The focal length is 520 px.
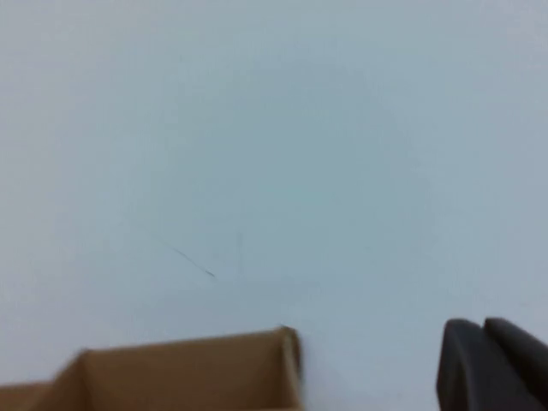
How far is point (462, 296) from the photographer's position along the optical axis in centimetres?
64.9

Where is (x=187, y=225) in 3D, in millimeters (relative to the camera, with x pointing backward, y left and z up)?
(-664, 109, -12)

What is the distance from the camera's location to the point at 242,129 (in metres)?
0.639

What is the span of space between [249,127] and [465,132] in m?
0.256

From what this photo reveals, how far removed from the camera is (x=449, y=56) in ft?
1.973

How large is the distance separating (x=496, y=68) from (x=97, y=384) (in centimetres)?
60.1

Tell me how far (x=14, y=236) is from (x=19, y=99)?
0.176 meters

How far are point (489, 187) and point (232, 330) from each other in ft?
1.199

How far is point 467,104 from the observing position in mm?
609

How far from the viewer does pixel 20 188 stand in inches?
26.58

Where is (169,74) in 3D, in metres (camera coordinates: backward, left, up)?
(-0.637, 0.126, 0.173)

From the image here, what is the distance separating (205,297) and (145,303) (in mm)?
82

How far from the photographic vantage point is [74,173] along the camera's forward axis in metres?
0.666

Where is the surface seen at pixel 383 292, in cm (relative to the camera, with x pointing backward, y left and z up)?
(-65.6, -14.0, -9.6)

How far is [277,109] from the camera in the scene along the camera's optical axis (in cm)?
63.1

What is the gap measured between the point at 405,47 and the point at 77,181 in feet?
1.426

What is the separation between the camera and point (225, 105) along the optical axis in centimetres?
63.7

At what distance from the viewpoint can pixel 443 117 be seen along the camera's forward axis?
614mm
